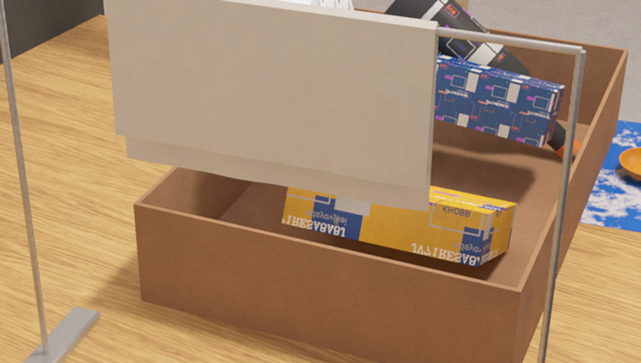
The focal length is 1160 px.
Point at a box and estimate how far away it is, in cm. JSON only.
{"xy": [496, 100], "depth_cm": 137.6}
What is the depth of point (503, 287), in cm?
105.6
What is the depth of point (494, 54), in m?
1.469
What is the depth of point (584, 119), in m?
1.598
